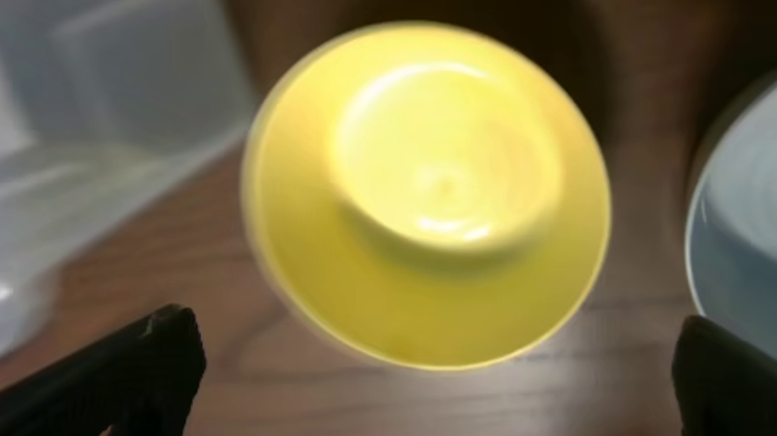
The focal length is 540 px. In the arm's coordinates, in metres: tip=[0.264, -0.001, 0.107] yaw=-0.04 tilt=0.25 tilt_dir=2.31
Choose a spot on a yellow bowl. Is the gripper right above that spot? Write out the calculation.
Yellow bowl: pixel (425, 198)
Going straight down, the gripper lands at: (486, 174)
Gap right in the picture ≈ -0.025 m
Gap up in the picture ≈ -0.012 m
Picture right, in the arm's axes = (cos(yaw), sin(yaw)) = (cos(-0.04), sin(-0.04)) = (0.999, -0.040)
Picture up, in the arm's axes = (-sin(yaw), cos(yaw)) = (0.040, 0.999)
Move = gap right · picture right + gap up · picture up = -0.025 · (0.999, -0.040) + (-0.012) · (0.040, 0.999) = (-0.025, -0.011) m
Goal = tip + move = (0.264, -0.001) + (-0.025, -0.011) = (0.239, -0.012) m
Distance to move = √((-0.025)² + (-0.011)²) = 0.027 m
Lined up (within 0.02 m)? 0.027 ≥ 0.02, so no
